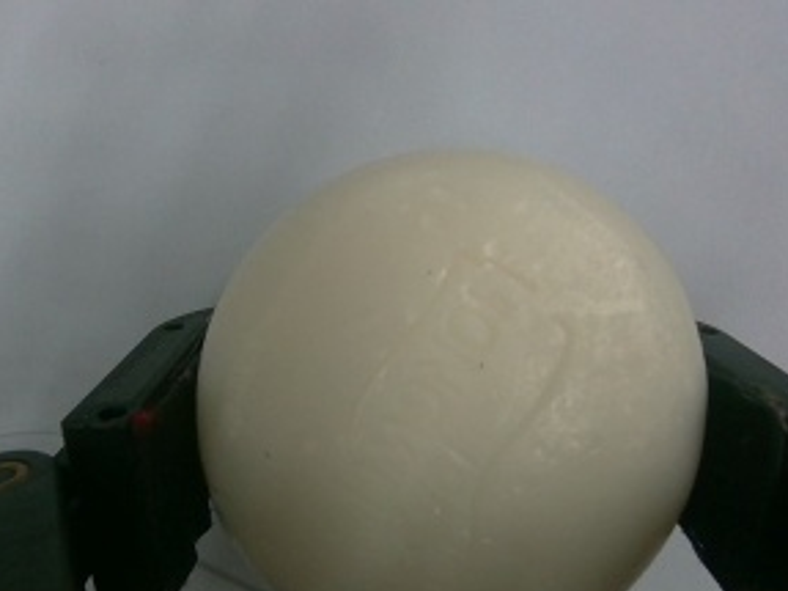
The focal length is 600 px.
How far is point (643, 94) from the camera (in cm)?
10.8
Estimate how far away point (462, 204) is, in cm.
6.9
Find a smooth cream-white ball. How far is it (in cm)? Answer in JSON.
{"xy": [454, 380], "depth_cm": 6.5}
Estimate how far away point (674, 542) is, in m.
0.108
